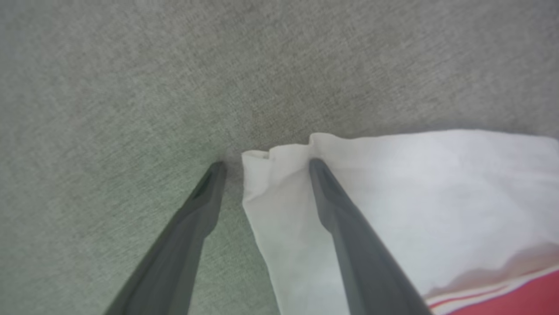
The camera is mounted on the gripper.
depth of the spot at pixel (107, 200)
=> Its depth is about 93 millimetres.
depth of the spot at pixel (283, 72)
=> Its depth is about 82 millimetres.
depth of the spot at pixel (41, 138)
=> Its depth is about 87 millimetres.
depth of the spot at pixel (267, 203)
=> Its depth is about 95 millimetres.
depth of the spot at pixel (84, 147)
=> Its depth is about 88 millimetres.
